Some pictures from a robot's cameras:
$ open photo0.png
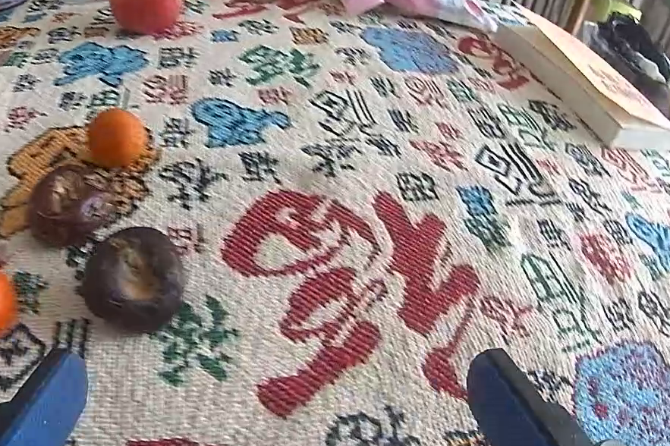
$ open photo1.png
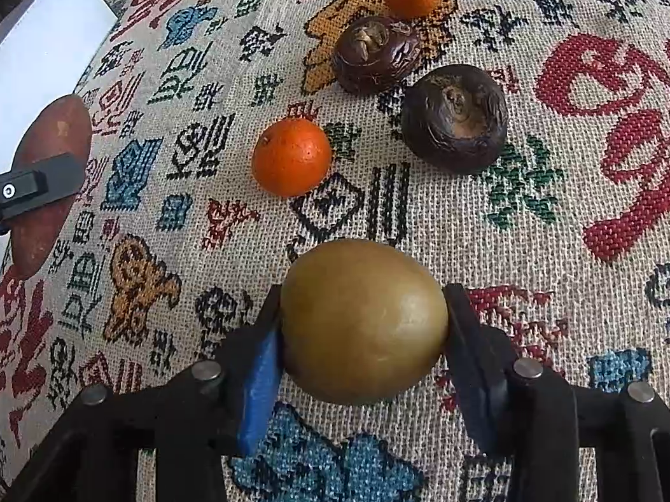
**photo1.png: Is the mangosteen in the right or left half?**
right

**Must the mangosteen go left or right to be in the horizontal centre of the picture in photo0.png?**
right

